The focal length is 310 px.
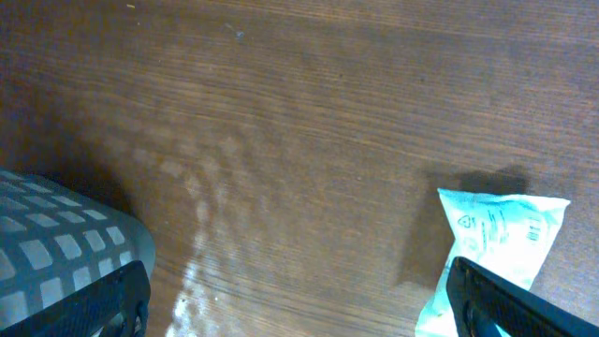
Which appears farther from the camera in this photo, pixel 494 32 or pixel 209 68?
pixel 209 68

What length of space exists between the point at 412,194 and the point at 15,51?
0.46 meters

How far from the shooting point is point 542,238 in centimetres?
20.7

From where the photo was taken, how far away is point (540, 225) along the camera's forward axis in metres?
0.21

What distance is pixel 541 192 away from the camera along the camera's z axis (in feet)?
0.77

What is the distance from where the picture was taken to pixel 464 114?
24.6cm

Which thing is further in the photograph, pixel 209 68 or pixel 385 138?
pixel 209 68

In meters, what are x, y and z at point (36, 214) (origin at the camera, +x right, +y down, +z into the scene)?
(-0.197, 0.034, 0.224)

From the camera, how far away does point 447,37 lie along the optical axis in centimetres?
24.7

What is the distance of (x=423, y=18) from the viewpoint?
9.89 inches

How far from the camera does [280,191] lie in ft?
0.92

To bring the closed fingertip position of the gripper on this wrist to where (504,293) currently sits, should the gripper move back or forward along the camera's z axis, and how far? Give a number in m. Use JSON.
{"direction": "back", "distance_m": 0.023}

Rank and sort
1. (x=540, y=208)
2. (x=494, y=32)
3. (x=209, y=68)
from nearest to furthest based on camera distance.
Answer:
(x=540, y=208), (x=494, y=32), (x=209, y=68)

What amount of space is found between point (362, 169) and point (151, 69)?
234 mm

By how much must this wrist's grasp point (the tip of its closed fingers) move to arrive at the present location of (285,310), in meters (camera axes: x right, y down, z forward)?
(-0.012, 0.098, 0.187)

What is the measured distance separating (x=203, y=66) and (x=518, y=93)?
0.28 metres

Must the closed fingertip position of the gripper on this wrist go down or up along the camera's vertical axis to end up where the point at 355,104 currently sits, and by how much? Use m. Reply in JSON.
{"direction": "up", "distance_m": 0.090}

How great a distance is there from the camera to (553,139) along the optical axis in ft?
0.76

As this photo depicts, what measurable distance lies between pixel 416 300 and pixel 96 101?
37.2 centimetres

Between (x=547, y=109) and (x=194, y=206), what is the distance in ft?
1.03

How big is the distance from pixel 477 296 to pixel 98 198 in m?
0.36

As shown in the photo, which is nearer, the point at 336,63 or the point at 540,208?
the point at 540,208

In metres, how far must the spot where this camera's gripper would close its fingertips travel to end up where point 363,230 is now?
0.18

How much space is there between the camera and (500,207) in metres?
0.22

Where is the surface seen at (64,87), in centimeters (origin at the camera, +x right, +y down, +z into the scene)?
(-26.1, -9.0, 33.2)

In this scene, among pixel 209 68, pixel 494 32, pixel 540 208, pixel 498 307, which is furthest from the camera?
pixel 209 68

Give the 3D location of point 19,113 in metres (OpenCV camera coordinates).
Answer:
(-0.324, -0.064, 0.347)
